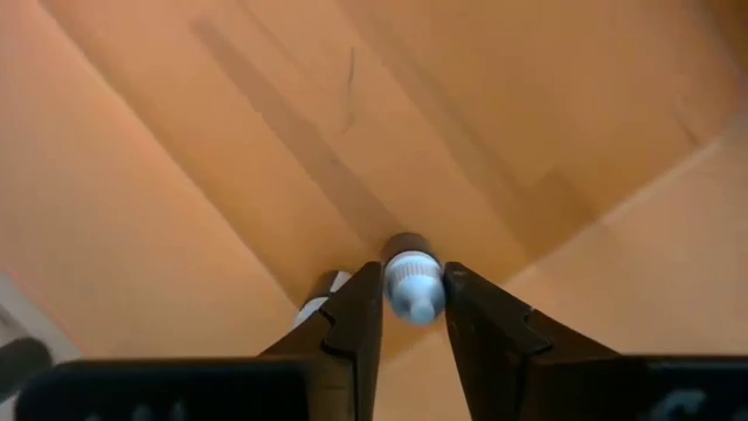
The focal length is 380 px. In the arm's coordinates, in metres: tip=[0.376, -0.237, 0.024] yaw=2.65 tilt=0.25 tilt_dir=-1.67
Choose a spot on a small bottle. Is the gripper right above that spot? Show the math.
Small bottle: at (411, 284)
Where the gripper would land: (414, 275)
Error right in the image ≈ 0.000 m
Error up in the image ≈ 0.001 m
Image right, in the arm's axes = (cos(yaw), sin(yaw)) = (cos(2.65), sin(2.65)) = (-0.882, 0.472)
Image up, in the arm's axes = (-sin(yaw), cos(yaw)) = (-0.472, -0.882)
Move = error right * image right + error up * image up = 0.000 * (-0.882, 0.472) + 0.001 * (-0.472, -0.882) = (0.000, -0.001) m
Goal = tip + move = (0.376, -0.237) + (0.000, -0.001) = (0.376, -0.238) m
Length of the move = sqrt(0.000^2 + (-0.001)^2) = 0.001 m
Lined up (within 0.02 m)? 0.001 < 0.02, so yes
